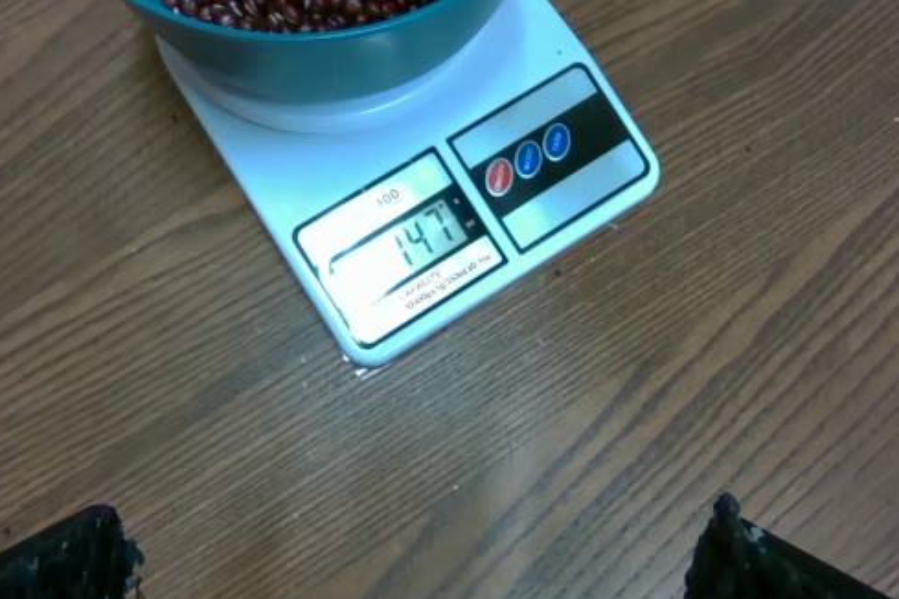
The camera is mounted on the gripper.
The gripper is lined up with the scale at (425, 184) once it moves 2mm to the right and 20mm up.
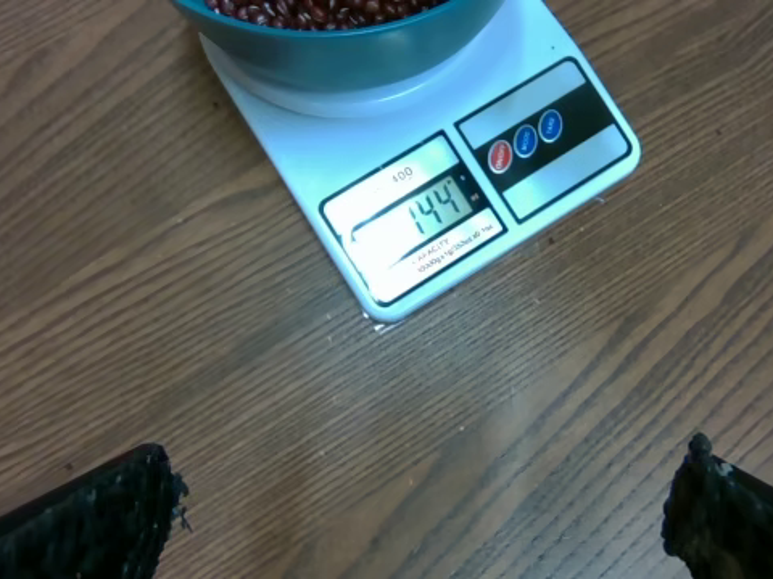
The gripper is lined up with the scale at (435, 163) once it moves 2mm to the right and 20mm up.
